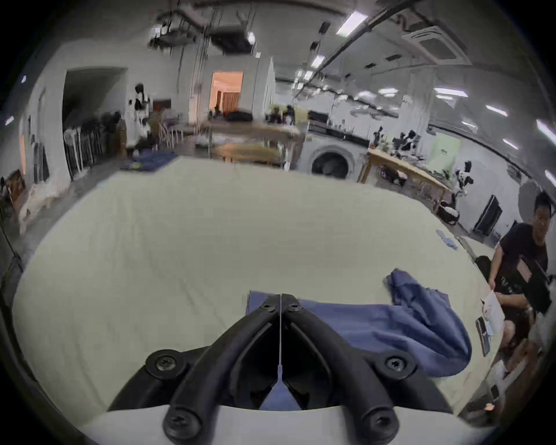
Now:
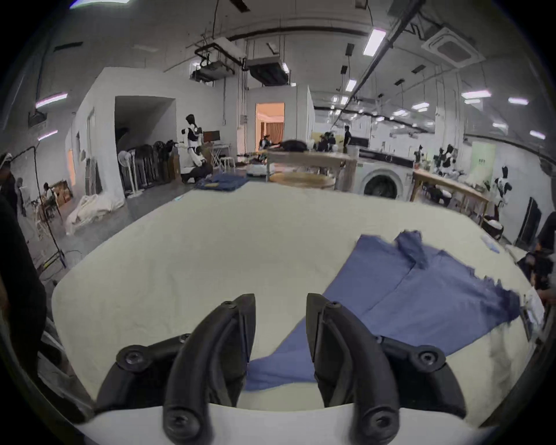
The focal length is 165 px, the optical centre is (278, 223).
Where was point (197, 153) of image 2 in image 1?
[143, 124]
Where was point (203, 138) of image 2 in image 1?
[152, 108]
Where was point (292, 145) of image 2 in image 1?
[237, 117]
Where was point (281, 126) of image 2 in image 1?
[237, 96]
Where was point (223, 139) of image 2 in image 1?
[174, 108]
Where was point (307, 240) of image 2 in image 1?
[216, 237]
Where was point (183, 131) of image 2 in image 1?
[130, 102]
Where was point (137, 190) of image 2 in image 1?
[82, 169]
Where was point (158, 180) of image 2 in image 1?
[104, 155]
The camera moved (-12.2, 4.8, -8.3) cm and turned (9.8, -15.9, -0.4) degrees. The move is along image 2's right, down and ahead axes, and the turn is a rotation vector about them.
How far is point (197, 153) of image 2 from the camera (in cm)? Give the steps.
Same point in image 1: (143, 124)
Lens distortion: too large to triangulate
Depth by eye: about 318.6 cm
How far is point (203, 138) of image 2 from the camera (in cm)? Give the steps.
Same point in image 1: (152, 108)
Lens distortion: too large to triangulate
Depth by eye: about 436.0 cm
